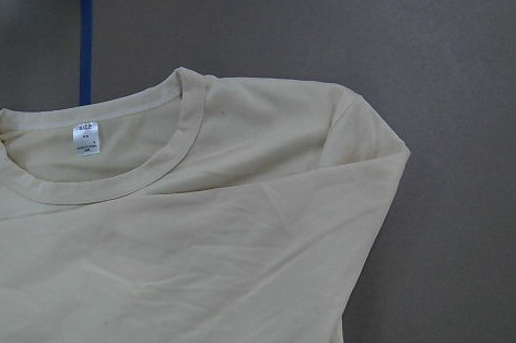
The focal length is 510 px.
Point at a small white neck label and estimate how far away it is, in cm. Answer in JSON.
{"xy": [86, 137], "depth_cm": 40.0}
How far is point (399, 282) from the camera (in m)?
0.334
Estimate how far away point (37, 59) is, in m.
0.422
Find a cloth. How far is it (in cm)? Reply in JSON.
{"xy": [184, 260], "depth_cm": 36.5}
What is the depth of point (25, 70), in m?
0.424
